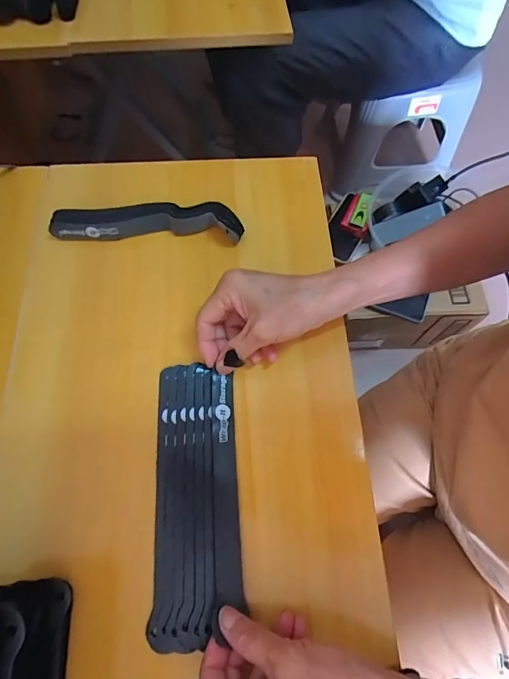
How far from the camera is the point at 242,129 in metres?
0.80

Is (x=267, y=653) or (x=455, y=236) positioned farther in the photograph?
(x=455, y=236)

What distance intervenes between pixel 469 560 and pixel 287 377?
250 millimetres

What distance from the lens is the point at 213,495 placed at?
295mm

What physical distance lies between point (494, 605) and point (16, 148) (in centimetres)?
154.4

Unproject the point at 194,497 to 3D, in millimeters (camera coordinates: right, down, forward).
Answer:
(-45, 121, 296)

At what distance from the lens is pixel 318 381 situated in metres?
0.34

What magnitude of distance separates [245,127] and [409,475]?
0.72 meters

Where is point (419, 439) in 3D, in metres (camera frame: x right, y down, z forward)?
(0.167, 0.101, 0.392)

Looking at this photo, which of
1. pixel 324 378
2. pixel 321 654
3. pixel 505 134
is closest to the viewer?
pixel 321 654

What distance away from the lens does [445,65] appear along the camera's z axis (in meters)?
0.71

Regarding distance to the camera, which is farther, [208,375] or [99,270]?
[99,270]

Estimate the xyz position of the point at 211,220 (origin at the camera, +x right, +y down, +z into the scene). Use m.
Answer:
(-0.042, -0.117, 0.381)

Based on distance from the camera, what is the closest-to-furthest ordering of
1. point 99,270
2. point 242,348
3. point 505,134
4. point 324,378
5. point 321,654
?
point 321,654
point 242,348
point 324,378
point 99,270
point 505,134

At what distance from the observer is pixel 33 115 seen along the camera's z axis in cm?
113.9

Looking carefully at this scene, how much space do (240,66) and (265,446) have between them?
565mm

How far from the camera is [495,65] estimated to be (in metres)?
1.39

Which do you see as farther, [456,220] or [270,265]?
[270,265]

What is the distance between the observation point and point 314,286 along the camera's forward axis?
294 mm

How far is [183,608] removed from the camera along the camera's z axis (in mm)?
270

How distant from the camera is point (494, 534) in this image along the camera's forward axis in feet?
0.98

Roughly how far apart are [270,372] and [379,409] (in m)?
0.14

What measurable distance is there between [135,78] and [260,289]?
86.0 cm
